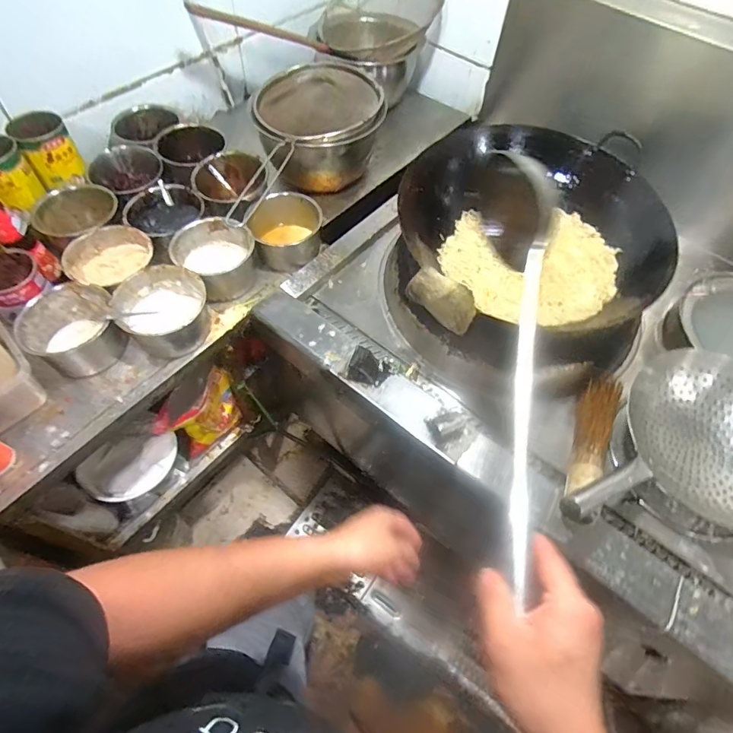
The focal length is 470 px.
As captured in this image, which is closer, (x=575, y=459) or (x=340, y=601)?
(x=575, y=459)

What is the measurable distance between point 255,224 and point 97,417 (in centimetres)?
47.5

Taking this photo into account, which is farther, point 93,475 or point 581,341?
point 93,475

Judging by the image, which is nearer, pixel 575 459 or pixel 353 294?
pixel 575 459

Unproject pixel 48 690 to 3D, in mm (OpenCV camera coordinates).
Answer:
(-174, 177, 256)

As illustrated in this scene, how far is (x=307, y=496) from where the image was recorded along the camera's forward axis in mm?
1503

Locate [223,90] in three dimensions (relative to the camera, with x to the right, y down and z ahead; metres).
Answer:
(-0.390, -0.756, 1.282)

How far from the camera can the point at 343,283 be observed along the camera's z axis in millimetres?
1014

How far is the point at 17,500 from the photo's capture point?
73.1 centimetres

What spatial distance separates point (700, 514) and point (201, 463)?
1.037 meters

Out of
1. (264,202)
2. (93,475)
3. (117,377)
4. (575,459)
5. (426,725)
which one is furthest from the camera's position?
(426,725)

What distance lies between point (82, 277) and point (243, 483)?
34.04 inches

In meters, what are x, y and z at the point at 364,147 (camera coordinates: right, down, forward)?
(-0.004, -0.485, 1.037)

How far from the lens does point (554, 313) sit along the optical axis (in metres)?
0.877

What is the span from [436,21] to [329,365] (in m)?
1.026

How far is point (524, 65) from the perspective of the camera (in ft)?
4.109

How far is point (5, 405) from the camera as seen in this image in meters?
0.732

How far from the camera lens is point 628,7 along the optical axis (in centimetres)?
93.0

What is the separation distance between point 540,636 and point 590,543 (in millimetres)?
466

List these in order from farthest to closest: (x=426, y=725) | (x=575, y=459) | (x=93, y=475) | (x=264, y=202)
(x=426, y=725), (x=93, y=475), (x=264, y=202), (x=575, y=459)

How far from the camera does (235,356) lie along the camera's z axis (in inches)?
41.48

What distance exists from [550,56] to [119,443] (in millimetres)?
1495

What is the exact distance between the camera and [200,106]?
1272 mm
